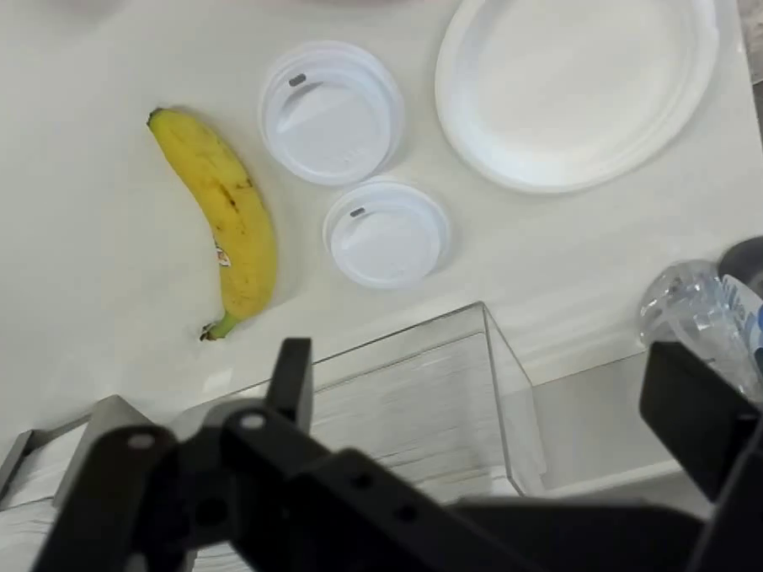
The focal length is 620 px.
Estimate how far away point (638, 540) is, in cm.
8.8
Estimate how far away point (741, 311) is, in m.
0.398
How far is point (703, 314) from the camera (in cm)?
41.6
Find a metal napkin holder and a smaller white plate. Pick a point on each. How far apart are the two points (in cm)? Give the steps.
Metal napkin holder: at (63, 456), depth: about 54.3 cm
Smaller white plate: at (572, 84), depth: about 35.5 cm
Difference in the image plane: about 46.2 cm
Depth difference = 54.3 - 35.5 = 18.8 cm
Distance = sqrt(difference in the image plane^2 + depth difference^2) = sqrt(46.2^2 + 18.8^2) = 49.9 cm
